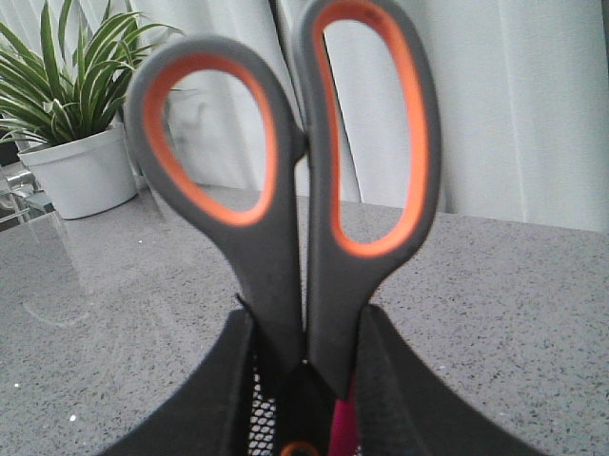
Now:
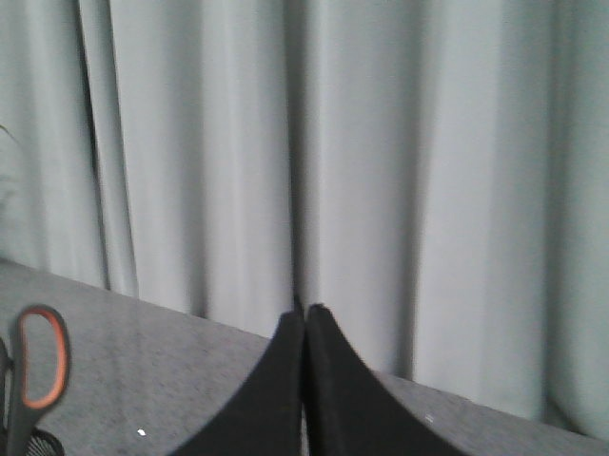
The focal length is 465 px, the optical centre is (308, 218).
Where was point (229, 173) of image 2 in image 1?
out of view
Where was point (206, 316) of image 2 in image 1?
[449, 211]
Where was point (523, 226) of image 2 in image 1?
out of view
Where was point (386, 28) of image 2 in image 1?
out of view
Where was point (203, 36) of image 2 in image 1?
out of view
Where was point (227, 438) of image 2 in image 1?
on the gripper
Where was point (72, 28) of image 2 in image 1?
out of view
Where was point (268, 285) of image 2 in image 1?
[566, 140]
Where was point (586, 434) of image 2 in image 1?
out of view
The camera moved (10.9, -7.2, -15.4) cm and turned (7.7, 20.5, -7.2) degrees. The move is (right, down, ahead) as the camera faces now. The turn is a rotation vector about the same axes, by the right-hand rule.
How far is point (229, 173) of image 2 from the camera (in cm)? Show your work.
In image 1: out of view, so can't triangulate
Estimated depth ≈ 59.2 cm
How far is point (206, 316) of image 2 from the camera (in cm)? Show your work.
In image 1: (449, 211)
Lens distortion: small
With the camera's turn undone = (449, 211) rotated by (-7.7, -20.5, 7.2) degrees = (275, 280)
Parallax in x = 275 - 206 = 69 px
Pixels from centre = 275 - 308 = -33 px
Depth = (focal length · move right - pixels from centre · move ahead) / parallax = (465 · 10.9 - (-33) · (-15.4)) / 69 = (5068.5 - 508.2) / 69 = 4560.3 / 69 = 66.1 cm
